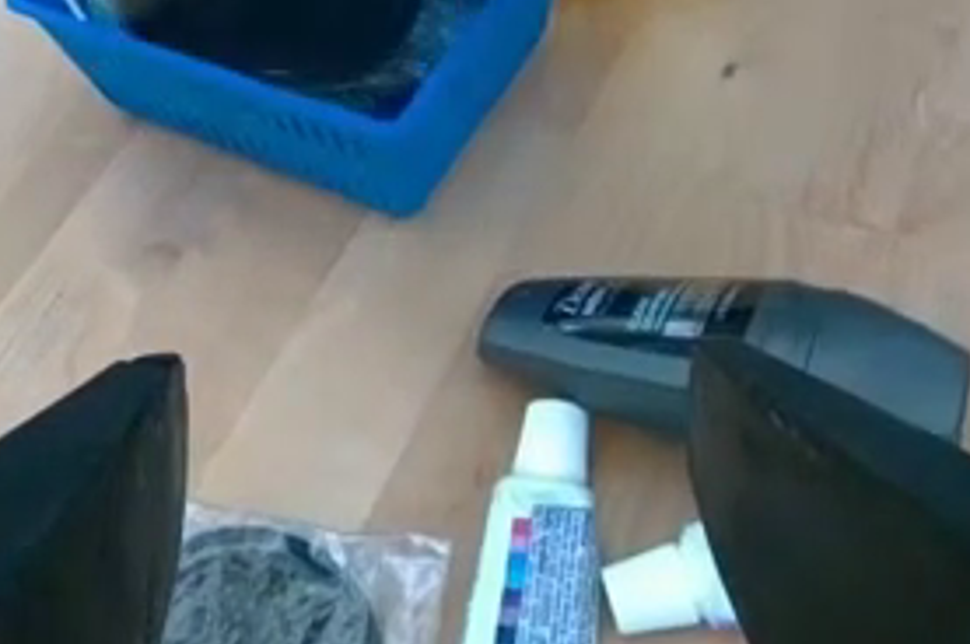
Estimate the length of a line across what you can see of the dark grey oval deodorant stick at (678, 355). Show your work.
Real span: about 11.1 cm
Endpoints: (481, 351), (967, 362)
Span in the image = sqrt((967 - 481)^2 + (362 - 351)^2) = 486 px
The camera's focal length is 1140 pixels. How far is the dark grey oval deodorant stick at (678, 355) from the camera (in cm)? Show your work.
Depth = focal length * real span / span in the image = 1140 * 11.1 / 486 = 26.0 cm
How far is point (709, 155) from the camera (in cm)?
34.0
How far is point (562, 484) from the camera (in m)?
0.27
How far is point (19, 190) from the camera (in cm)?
39.6
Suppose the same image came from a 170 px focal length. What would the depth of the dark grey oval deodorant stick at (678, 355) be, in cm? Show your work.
Depth = focal length * real span / span in the image = 170 * 11.1 / 486 = 3.9 cm
